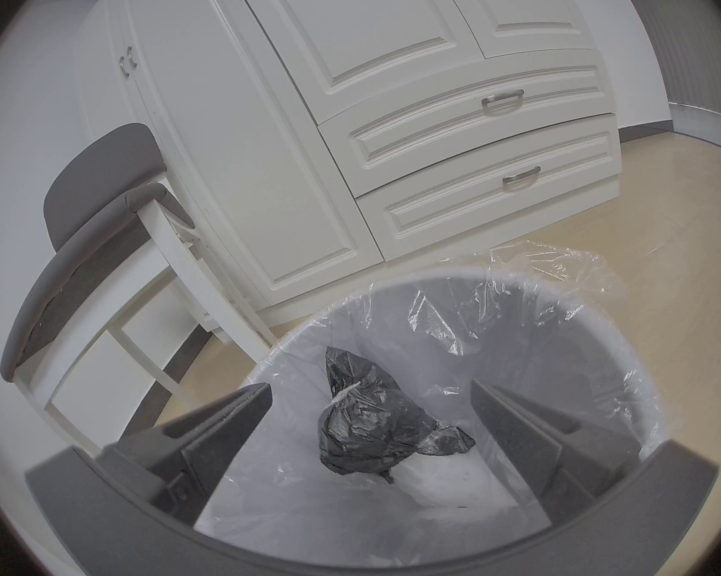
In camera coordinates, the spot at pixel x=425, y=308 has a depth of 15 centimeters.
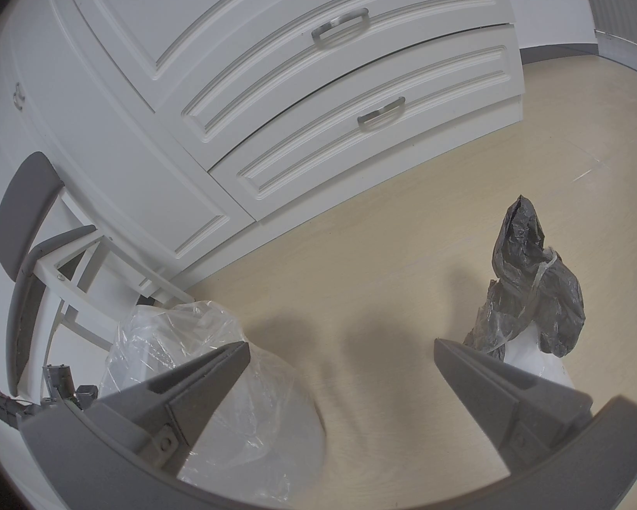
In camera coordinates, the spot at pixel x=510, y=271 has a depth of 10 centimeters.
